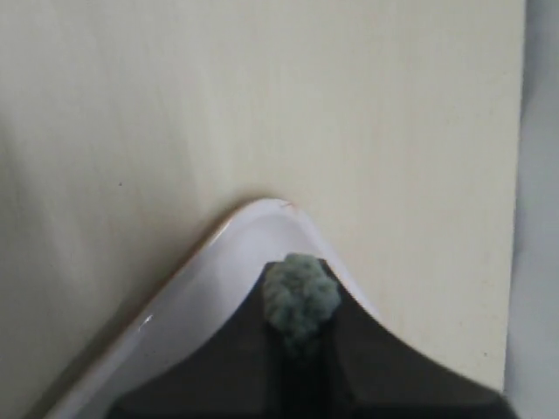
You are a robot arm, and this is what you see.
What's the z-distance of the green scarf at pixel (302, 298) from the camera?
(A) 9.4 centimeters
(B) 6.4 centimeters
A
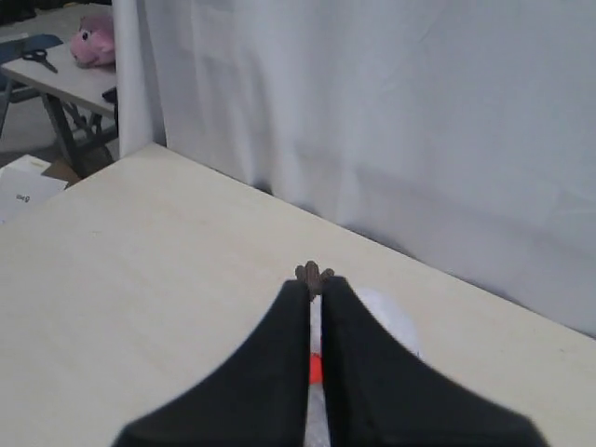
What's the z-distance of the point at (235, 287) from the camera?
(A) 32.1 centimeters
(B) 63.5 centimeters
B
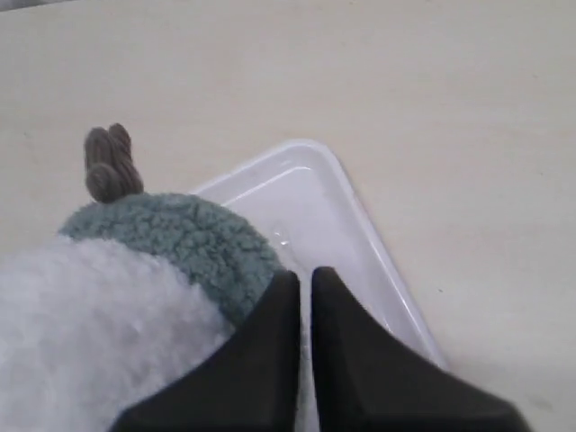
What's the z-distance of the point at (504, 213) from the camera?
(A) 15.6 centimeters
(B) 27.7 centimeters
B
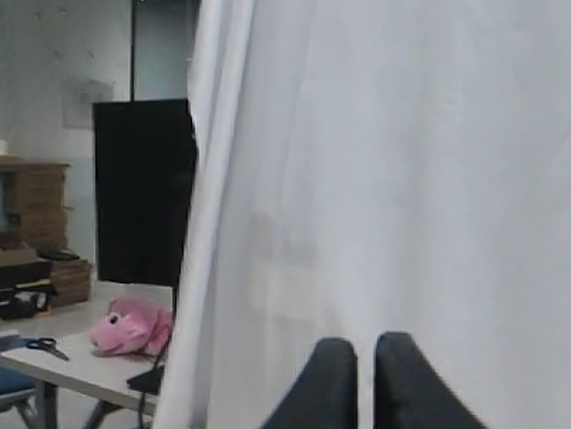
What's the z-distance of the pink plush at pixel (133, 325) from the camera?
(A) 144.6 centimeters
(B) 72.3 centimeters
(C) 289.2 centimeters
A
